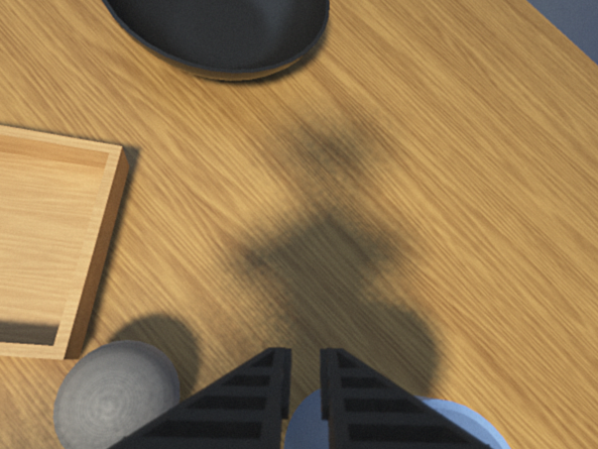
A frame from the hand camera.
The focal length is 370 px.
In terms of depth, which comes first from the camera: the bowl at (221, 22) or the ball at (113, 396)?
the ball
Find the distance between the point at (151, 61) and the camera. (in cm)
29.2 centimetres
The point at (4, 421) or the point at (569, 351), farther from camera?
the point at (569, 351)
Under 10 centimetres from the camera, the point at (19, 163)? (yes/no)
no
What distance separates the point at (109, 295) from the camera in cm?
23.0 centimetres
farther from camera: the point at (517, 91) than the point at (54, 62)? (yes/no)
yes
